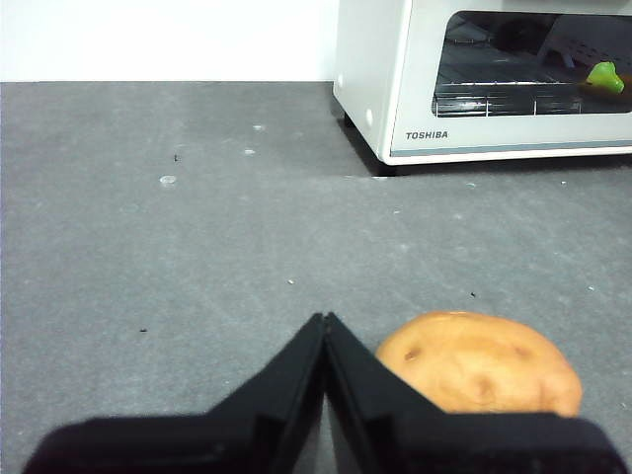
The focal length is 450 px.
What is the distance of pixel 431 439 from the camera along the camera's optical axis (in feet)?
0.173

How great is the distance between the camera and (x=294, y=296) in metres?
0.299

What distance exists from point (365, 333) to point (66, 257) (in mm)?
219

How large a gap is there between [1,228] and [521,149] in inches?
18.07

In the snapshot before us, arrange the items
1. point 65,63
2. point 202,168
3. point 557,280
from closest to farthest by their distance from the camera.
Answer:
point 557,280 → point 202,168 → point 65,63

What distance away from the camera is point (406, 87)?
1.257 feet

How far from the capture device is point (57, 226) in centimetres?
35.2

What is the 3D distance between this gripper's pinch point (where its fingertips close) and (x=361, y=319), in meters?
0.164

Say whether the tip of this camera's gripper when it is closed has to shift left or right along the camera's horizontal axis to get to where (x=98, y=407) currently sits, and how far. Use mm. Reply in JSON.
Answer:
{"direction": "left", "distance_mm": 113}

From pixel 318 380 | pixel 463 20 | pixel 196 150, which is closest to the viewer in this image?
pixel 318 380

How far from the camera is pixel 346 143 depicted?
0.521 m

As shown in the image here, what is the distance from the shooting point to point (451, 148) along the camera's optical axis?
427mm

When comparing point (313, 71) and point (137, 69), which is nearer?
point (137, 69)

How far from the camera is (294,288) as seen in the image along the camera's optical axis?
30.5 centimetres

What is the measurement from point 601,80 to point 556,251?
0.190 metres

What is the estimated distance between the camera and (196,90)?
0.654 meters

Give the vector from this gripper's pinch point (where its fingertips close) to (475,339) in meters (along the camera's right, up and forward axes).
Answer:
(0.067, -0.016, 0.078)

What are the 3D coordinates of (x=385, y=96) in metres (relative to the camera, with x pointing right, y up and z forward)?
(0.055, 0.126, 0.400)

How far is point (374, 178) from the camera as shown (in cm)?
44.8

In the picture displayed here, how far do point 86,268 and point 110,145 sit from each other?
219mm

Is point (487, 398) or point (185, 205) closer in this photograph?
point (487, 398)

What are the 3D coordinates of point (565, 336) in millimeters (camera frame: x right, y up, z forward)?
(150, -61, 280)

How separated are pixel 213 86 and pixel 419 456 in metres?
0.696

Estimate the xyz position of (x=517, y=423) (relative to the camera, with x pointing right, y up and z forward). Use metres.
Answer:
(0.024, -0.023, 0.055)

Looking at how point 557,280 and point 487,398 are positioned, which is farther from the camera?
point 557,280

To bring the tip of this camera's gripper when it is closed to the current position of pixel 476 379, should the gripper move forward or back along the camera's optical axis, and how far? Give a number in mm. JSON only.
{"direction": "forward", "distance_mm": 62}

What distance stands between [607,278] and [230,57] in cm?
59.9
